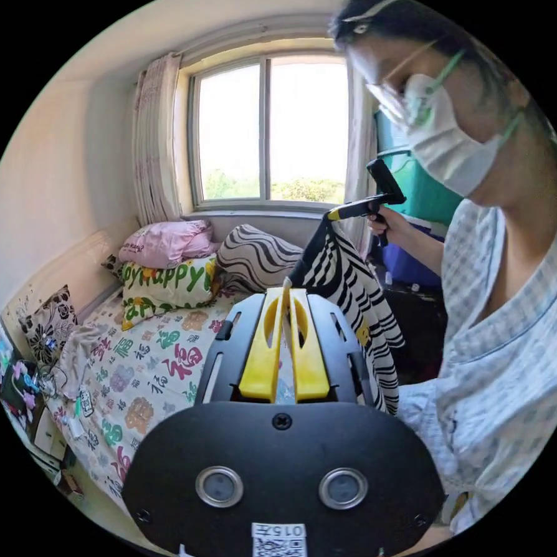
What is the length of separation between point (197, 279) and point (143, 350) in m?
0.611

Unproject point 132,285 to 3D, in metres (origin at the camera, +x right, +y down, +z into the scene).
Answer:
(-1.251, 0.048, 1.202)

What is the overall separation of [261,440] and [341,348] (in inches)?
2.07

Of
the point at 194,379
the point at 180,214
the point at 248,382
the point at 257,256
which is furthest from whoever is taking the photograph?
the point at 180,214

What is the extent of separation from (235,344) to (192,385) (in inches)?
35.31

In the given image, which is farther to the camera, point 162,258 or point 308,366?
point 162,258

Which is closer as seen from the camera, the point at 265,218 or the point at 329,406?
the point at 329,406

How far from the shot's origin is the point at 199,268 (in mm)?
1236

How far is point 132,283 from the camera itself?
1.203 metres

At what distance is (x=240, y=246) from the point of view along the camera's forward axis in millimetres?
1188

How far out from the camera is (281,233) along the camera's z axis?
1.399m

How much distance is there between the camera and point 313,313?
96 millimetres

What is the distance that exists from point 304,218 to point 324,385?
1.330 meters

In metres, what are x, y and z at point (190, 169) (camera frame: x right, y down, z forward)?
(-0.878, -1.071, 1.424)

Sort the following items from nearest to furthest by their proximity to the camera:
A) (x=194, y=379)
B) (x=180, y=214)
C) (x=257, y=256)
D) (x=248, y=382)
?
(x=248, y=382)
(x=194, y=379)
(x=257, y=256)
(x=180, y=214)

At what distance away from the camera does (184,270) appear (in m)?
1.218

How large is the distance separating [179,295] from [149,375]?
62.2 cm

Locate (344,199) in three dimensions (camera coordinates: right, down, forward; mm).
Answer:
(509, -629, 1241)

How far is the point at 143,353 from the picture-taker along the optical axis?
2.719ft

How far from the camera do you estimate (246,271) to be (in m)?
1.140

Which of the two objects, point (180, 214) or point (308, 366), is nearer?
point (308, 366)

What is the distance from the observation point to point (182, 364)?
805 mm

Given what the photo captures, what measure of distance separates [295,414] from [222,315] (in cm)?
119.0
